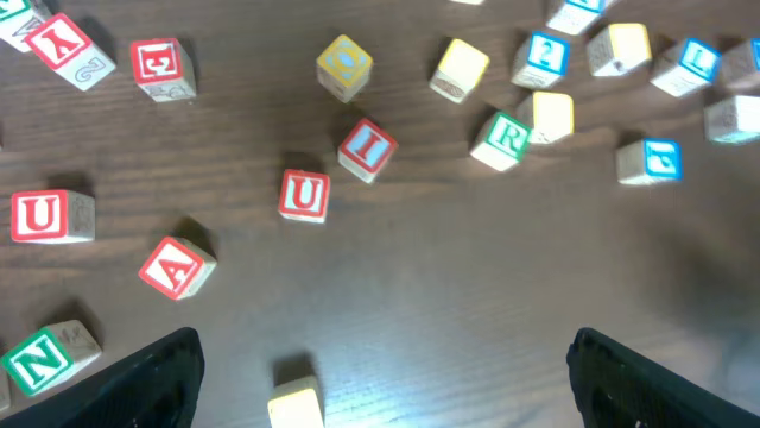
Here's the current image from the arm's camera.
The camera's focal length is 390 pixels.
<question>What's the left-right separation from the fingertips to the green-faced cube at [500, 148]?
A) left: 85 millimetres
B) right: 85 millimetres</question>
<answer>B)</answer>
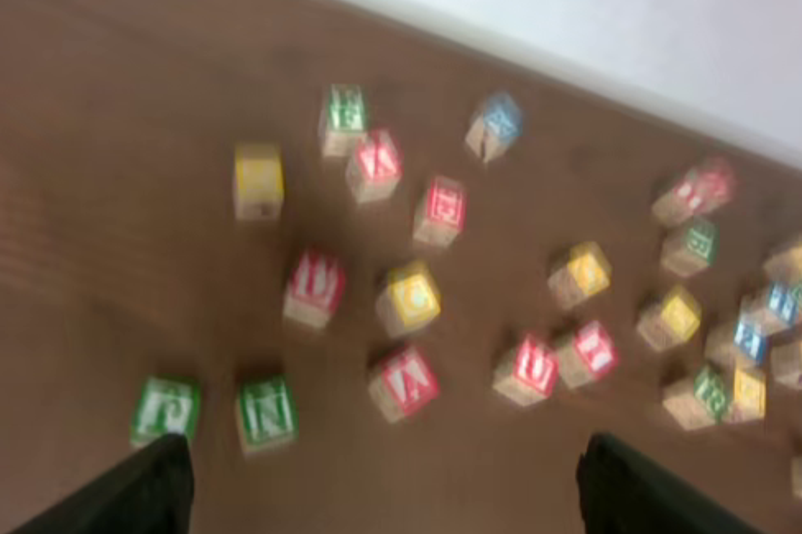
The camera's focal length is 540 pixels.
<question>What's the left-right separation from the fingertips to the green-faced cube at [168, 406]?
A) right: 114 millimetres
B) left: 114 millimetres</question>
<answer>B)</answer>
